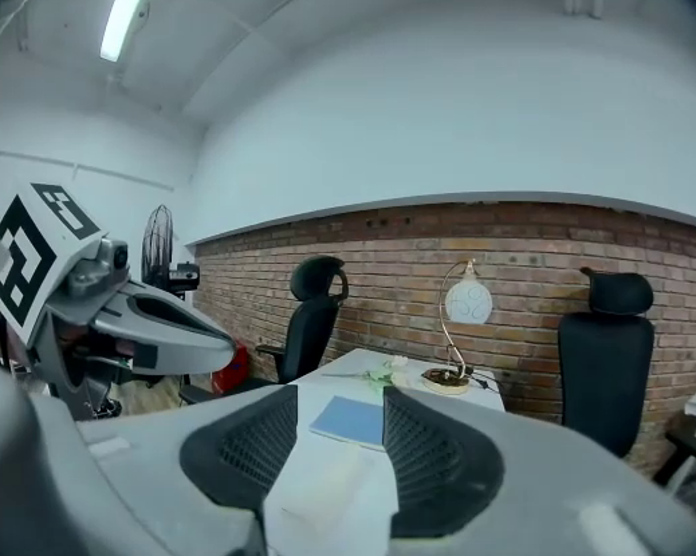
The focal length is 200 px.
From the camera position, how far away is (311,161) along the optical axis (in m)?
1.035

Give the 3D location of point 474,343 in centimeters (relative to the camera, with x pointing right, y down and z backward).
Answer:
(51.2, 26.1, -72.5)

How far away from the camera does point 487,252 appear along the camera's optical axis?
72.7 centimetres

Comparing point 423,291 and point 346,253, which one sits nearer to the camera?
point 423,291

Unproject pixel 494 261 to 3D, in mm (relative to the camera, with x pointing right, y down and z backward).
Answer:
(580, -70, -712)

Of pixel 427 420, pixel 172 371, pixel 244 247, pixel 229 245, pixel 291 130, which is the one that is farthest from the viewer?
pixel 229 245

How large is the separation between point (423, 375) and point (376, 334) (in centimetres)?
34.8

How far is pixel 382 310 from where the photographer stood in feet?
3.062

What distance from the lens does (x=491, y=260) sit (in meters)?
0.718

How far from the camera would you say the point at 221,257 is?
1.722m

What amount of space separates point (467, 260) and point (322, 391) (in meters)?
0.727

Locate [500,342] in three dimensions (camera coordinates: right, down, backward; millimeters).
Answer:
(606, 247, -673)

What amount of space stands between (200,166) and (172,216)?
67.6cm

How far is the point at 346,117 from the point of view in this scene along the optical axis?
0.936 meters

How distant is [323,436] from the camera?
0.337 m

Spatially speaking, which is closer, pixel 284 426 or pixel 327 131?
pixel 284 426

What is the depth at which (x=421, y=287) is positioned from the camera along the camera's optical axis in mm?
852

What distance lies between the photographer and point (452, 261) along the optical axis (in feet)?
2.610

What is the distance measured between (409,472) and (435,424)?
40 mm

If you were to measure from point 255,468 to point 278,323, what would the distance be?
1.309 meters

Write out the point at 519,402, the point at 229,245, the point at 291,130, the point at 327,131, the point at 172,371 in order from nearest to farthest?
1. the point at 172,371
2. the point at 519,402
3. the point at 327,131
4. the point at 291,130
5. the point at 229,245

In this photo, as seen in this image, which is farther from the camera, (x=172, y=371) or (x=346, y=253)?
(x=346, y=253)

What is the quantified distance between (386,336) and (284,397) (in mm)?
875
